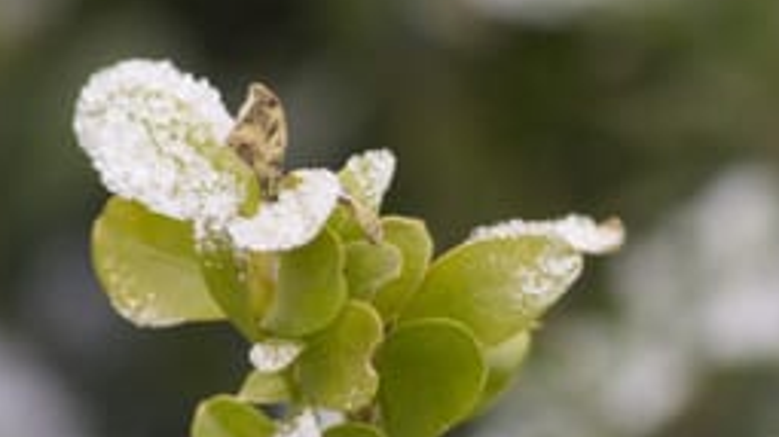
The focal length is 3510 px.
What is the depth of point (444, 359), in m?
0.289
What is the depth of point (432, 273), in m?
0.294
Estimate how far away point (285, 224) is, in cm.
27.6
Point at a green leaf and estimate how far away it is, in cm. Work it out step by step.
Location: (496, 285)
Endpoints: (404, 310), (578, 264)
Apparent span = √((578 - 404)² + (310 - 264)²) = 180 px
Real span ≈ 1.5 cm
Distance = focal length × real span / apparent span = 3510 × 1.5 / 180 = 29.2 cm
